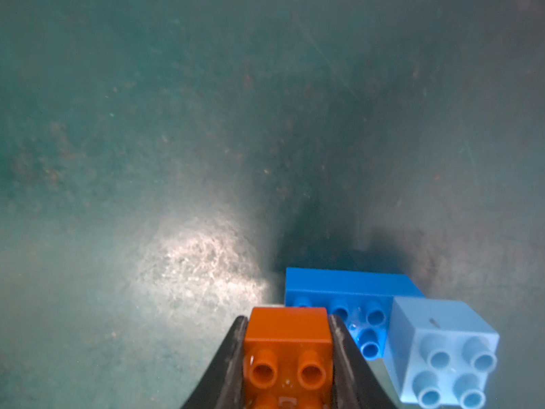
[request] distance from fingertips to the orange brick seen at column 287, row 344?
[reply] My estimate: 22 mm.
